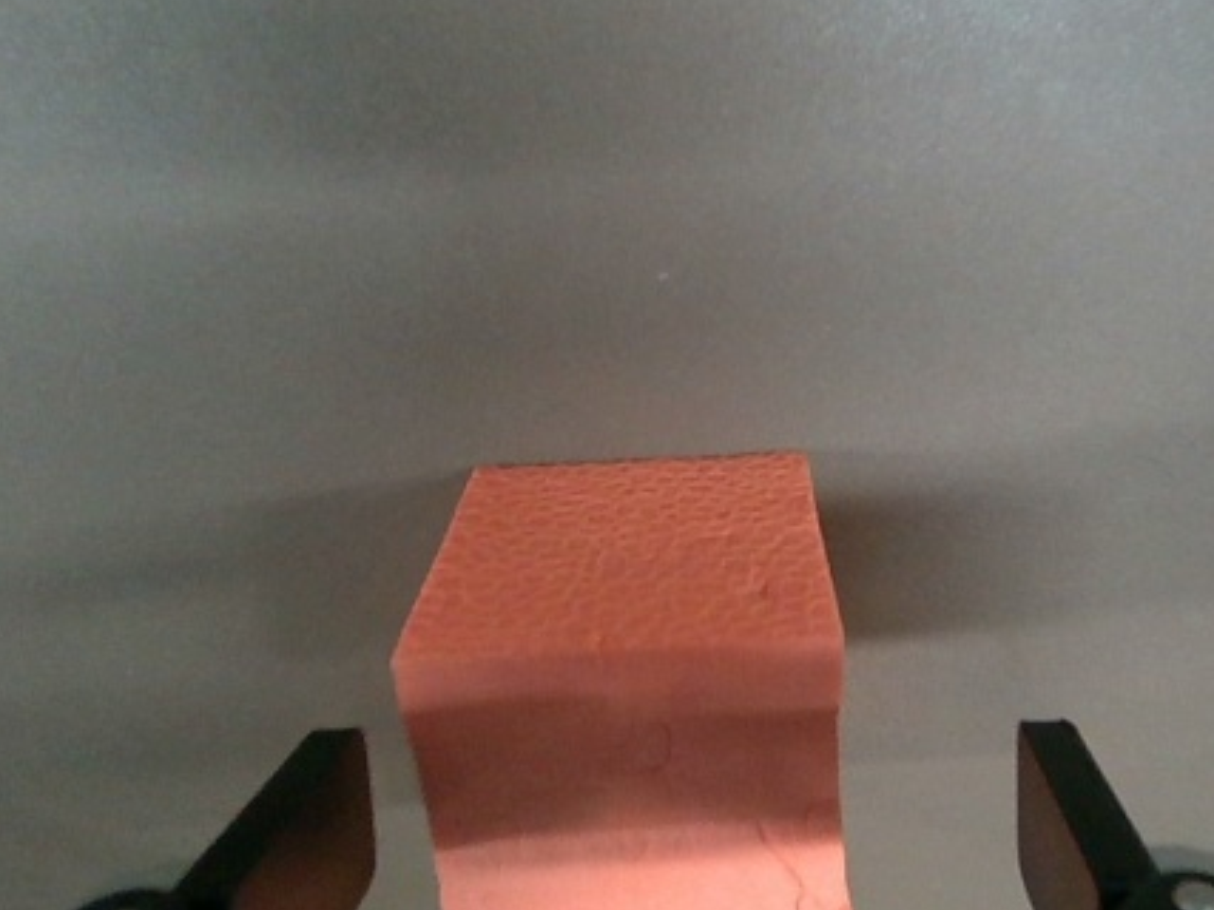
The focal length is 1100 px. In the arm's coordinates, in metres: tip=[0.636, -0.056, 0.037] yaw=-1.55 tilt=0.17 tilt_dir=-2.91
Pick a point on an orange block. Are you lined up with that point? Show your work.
Orange block: at (626, 740)
Spot straight below the gripper: (696, 746)
Offset right in the picture ≈ -0.009 m
Offset up in the picture ≈ 0.013 m
Picture right, in the arm's axes = (cos(yaw), sin(yaw)) = (cos(-1.55), sin(-1.55)) = (0.021, -1.000)
Picture up, in the arm's axes = (-sin(yaw), cos(yaw)) = (1.000, 0.021)
Move = offset right × picture right + offset up × picture up = -0.009 × (0.021, -1.000) + 0.013 × (1.000, 0.021) = (0.013, 0.009) m
Target = tip + move = (0.636, -0.056) + (0.013, 0.009) = (0.649, -0.047) m
Distance to move = √(0.013² + 0.009²) = 0.016 m
Lined up (within 0.02 m)? 0.016 < 0.02, so yes
